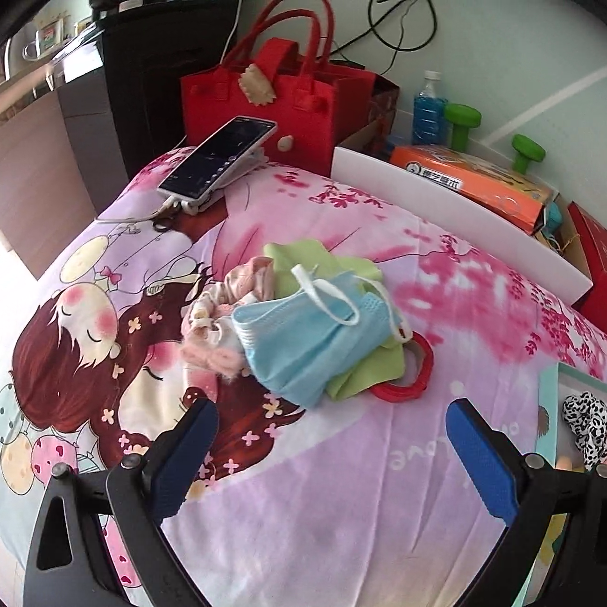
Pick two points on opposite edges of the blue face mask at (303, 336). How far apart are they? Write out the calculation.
True size ≈ 9.5 cm
Opposite edges: (253, 372), (380, 283)
Size in the image = √((380 - 253)² + (372 - 283)²) = 155 px
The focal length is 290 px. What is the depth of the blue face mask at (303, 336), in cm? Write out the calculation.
Distance = focal length × true size / size in the image = 290 × 9.5 / 155 = 17.8 cm
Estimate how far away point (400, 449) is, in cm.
18.3
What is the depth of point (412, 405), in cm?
20.2
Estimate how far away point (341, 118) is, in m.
0.31
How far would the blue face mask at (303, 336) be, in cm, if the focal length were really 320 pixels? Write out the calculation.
Distance = focal length × true size / size in the image = 320 × 9.5 / 155 = 19.6 cm
